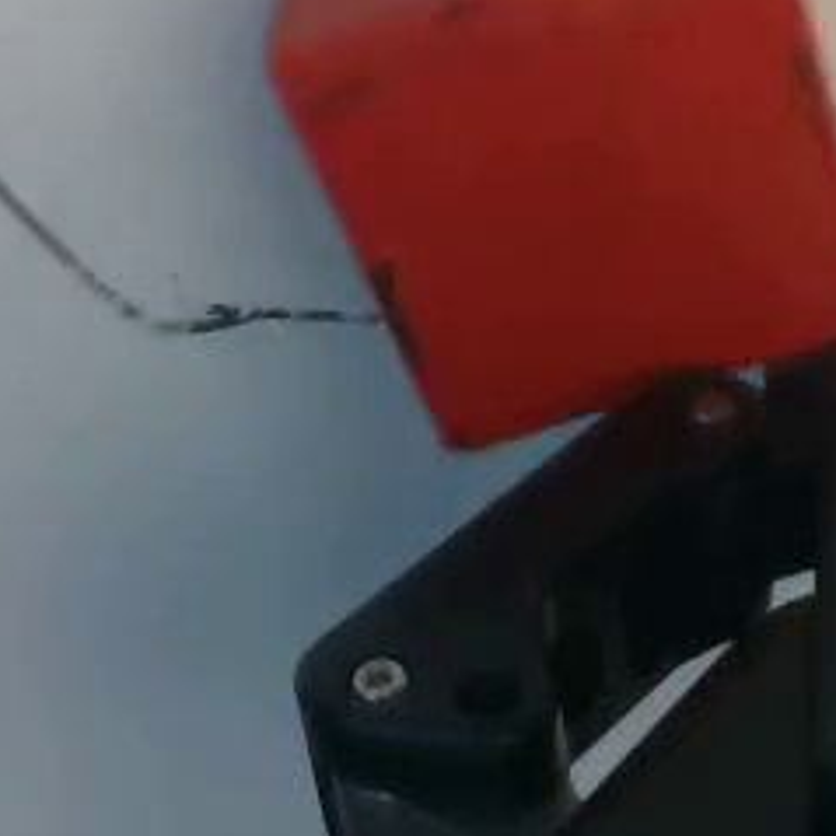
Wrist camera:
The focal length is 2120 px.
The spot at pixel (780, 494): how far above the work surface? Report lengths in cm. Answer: Roughly 8.4 cm.
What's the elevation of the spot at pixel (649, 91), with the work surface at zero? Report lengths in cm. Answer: Roughly 6.8 cm.
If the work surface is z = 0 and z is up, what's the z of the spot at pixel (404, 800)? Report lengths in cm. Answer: Roughly 12.4 cm.
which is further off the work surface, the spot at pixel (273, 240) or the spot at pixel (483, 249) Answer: The spot at pixel (483, 249).
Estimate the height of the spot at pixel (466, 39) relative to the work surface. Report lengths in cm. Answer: Roughly 6.6 cm.
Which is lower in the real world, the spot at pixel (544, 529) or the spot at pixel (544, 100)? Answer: The spot at pixel (544, 100).
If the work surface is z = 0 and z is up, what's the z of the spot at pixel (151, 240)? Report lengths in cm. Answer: Roughly 0.0 cm.
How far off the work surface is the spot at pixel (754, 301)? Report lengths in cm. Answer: Roughly 7.1 cm.
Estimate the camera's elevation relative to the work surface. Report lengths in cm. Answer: Roughly 23.8 cm.
